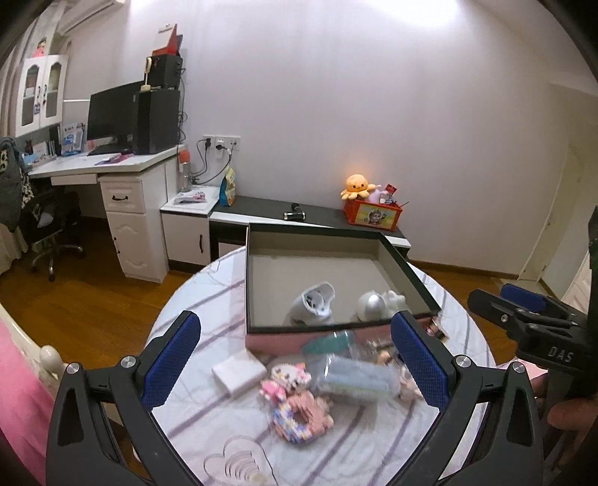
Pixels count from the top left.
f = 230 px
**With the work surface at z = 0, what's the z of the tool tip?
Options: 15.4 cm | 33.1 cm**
15.4 cm

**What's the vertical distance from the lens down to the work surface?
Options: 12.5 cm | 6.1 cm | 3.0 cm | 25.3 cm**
25.3 cm

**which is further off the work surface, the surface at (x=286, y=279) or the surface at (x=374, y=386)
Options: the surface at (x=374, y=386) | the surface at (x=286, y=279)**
the surface at (x=374, y=386)

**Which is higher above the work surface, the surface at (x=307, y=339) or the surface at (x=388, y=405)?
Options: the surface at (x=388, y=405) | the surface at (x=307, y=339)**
the surface at (x=307, y=339)

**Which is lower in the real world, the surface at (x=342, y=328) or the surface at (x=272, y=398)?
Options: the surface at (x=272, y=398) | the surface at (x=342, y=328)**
the surface at (x=272, y=398)

